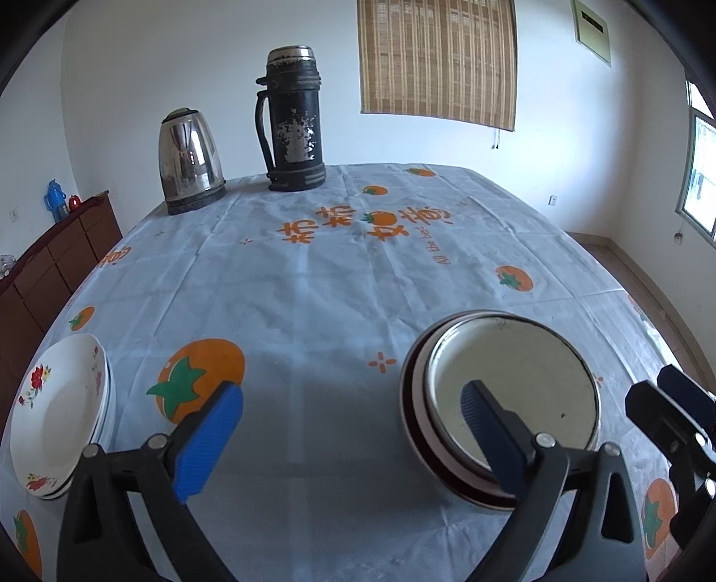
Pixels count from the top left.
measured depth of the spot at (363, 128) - 1545 mm.
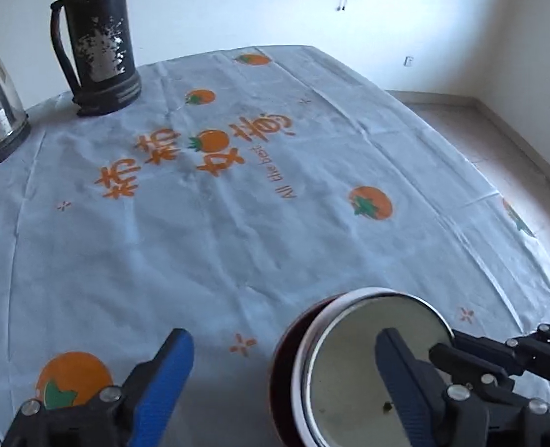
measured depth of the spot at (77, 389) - 181 mm.
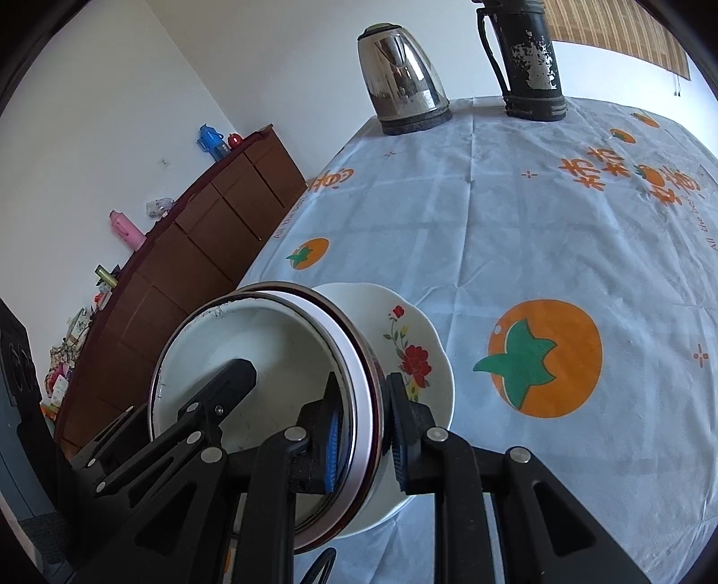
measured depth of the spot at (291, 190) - 2267 mm.
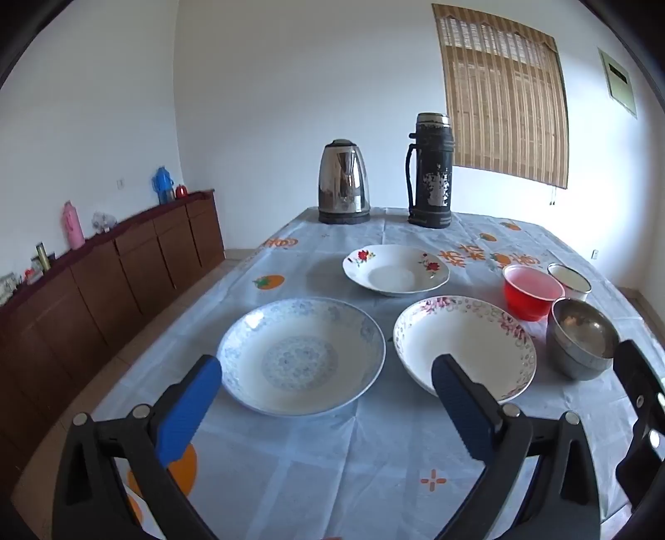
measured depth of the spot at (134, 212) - 1810 mm.
